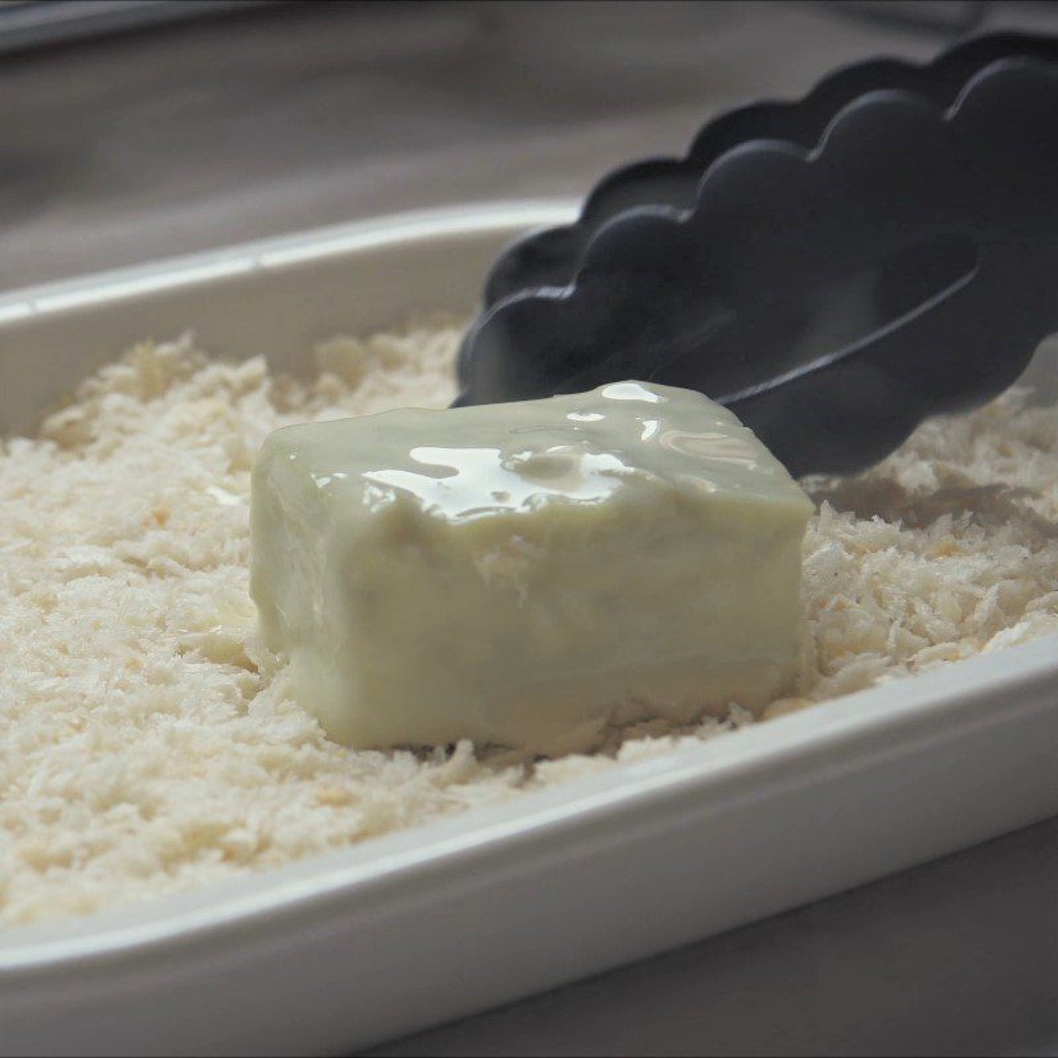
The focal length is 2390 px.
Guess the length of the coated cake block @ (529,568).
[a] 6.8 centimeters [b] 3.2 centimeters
a

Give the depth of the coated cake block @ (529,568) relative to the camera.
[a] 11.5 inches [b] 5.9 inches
a

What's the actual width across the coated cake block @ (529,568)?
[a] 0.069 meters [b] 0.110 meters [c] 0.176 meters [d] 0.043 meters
d

